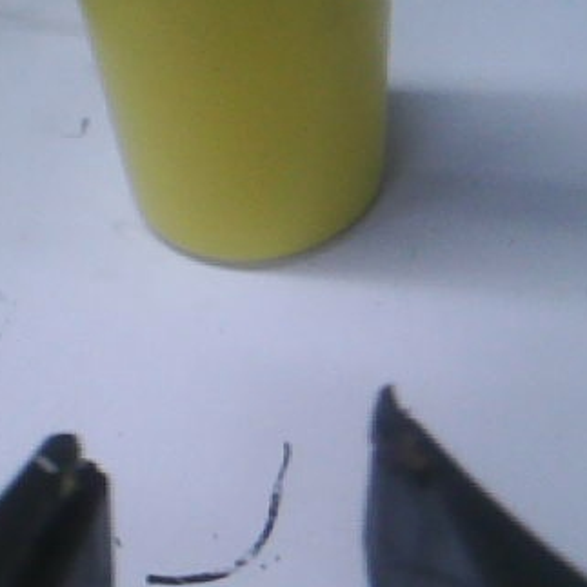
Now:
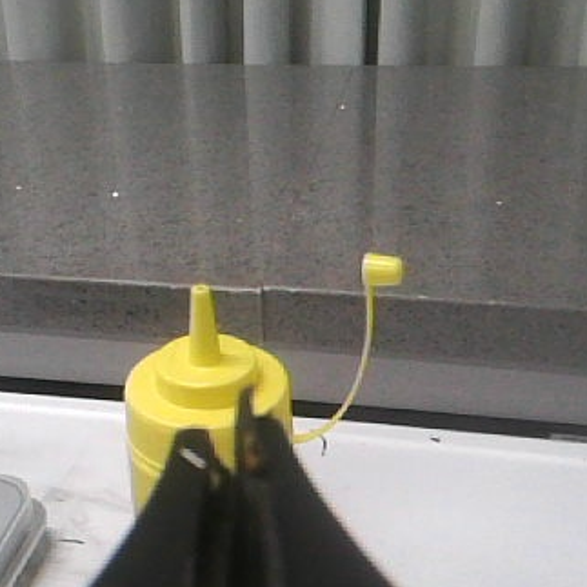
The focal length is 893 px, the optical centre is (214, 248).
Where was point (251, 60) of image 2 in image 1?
out of view
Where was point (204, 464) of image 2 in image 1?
on the gripper
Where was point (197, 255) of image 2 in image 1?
out of view
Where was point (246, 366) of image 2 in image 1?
out of view
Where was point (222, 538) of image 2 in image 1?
on the gripper
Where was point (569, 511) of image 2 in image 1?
out of view
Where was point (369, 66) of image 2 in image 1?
out of view
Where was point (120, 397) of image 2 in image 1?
out of view
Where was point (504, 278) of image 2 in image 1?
out of view
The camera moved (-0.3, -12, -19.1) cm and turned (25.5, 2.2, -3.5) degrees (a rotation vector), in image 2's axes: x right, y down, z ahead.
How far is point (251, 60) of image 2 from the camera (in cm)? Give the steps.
Same point in image 1: out of view, so can't triangulate
Estimated depth ~ 111.6 cm
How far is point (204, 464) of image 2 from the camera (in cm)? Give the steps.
Same point in image 1: it moves with the camera, so can't triangulate
Estimated depth ~ 10.1 cm
